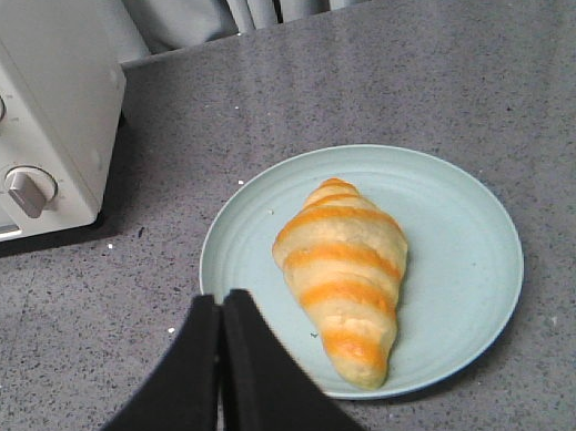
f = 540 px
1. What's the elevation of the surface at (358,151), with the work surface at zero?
about 2.4 centimeters
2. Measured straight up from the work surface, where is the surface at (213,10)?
about 2.5 centimeters
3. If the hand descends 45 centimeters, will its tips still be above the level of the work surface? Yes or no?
no
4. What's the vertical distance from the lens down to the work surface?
about 30.7 centimeters
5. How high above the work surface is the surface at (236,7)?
about 3.1 centimeters
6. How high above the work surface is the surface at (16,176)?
about 9.4 centimeters
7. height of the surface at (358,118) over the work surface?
about 0.0 centimeters
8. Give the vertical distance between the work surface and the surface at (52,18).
about 15.5 centimeters
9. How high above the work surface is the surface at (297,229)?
about 4.7 centimeters
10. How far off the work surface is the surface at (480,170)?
about 0.0 centimeters
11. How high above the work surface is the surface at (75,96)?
about 10.3 centimeters
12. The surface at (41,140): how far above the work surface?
about 11.5 centimeters
